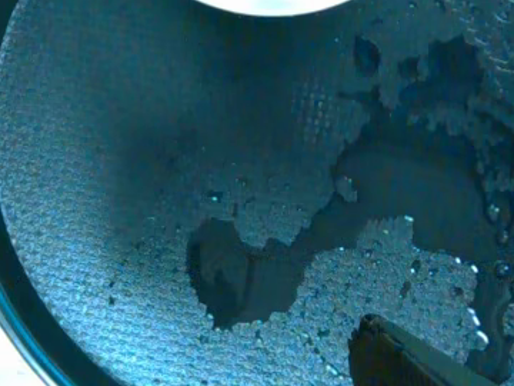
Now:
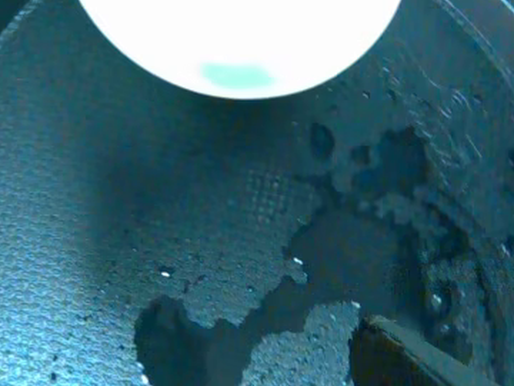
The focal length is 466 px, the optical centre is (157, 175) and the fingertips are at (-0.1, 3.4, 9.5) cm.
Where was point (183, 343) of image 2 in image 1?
[235, 264]
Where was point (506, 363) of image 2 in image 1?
out of view
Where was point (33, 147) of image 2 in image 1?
[74, 83]
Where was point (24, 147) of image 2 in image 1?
[66, 83]
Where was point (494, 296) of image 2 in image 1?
out of view
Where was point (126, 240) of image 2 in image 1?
[172, 168]
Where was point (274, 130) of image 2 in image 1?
[316, 49]
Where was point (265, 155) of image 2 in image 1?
[307, 75]
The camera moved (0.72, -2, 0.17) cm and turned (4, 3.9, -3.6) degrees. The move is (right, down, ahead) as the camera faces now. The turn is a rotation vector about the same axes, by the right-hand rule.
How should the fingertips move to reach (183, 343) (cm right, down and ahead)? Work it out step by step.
Same point in image 1: (235, 264)
Lens distortion: small
Without the rotation = (235, 264) rotated by (-4, -3.9, 3.6) degrees = (197, 301)
Parallax in y = 301 - 343 = -42 px
Pixels from centre = 301 - 175 = 126 px
Depth = (focal length * move down - pixels from centre * move ahead) / parallax = (466 * (-2) - 126 * 0.17) / (-42) = (-932 - 21.42) / (-42) = -953.42 / (-42) = 22.7 cm
Right of the camera = (x - centre x) * depth / focal length = (183 - 157) * 22.7 / 466 = 1.3 cm
Down from the camera = (y - centre y) * depth / focal length = (343 - 175) * 22.7 / 466 = 8.2 cm
Offset = (right, down, depth) - fingertips = (1.3, 8.2, 22.7) - (-0.1, 3.4, 9.5) = (1.4, 4.8, 13.2) cm
Between the fingers? no
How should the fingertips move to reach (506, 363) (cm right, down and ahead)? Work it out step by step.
Same point in image 1: out of view, so can't triangulate
Estimated depth ~ 22.9 cm
Right of the camera ~ 17.4 cm
Down from the camera ~ 9.4 cm
Offset = (right, down, depth) - fingertips = (17.4, 9.4, 22.9) - (-0.1, 3.4, 9.5) = (17.5, 6.0, 13.4) cm
Between the fingers? no
